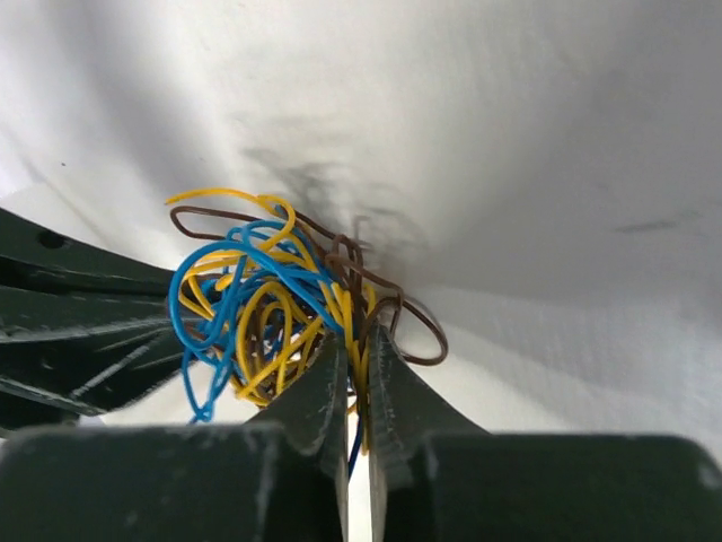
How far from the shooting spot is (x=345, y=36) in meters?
0.108

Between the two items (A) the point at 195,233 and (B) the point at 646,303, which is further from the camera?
(A) the point at 195,233

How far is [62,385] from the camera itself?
0.612 feet

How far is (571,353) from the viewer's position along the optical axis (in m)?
0.118

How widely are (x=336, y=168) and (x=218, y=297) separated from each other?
0.076m

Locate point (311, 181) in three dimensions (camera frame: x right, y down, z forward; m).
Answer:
(-0.015, -0.028, 0.148)

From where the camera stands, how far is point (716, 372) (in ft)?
0.311

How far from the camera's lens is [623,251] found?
93 millimetres

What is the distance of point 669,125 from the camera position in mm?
76

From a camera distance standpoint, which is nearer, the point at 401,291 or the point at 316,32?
the point at 316,32

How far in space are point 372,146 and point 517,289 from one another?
0.051 meters

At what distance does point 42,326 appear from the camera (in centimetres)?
16.1

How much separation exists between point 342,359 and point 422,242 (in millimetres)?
40

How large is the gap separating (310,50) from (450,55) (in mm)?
40

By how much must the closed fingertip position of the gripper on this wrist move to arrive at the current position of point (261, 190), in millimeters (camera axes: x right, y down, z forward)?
(-34, -46, 22)

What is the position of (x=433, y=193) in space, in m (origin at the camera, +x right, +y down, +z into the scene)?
(0.017, -0.019, 0.118)

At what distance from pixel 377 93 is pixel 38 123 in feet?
0.989

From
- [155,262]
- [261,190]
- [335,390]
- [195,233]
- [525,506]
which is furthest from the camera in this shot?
[155,262]

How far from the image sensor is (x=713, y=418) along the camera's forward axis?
10.1cm

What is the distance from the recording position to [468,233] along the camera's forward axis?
4.63 inches

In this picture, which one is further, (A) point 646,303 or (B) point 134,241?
(B) point 134,241

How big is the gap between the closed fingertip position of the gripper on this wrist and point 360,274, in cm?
1.6

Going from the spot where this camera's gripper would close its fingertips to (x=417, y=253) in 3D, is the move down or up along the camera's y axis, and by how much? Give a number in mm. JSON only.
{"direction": "up", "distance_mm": 22}

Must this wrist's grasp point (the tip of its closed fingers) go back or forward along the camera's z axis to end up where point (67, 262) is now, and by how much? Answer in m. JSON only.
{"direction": "forward", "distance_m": 0.023}

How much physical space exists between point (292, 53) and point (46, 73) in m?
0.199

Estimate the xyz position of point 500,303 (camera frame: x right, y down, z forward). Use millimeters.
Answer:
(36, 8, 124)

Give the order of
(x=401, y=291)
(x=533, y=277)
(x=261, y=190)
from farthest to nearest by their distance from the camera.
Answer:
(x=261, y=190) > (x=401, y=291) > (x=533, y=277)
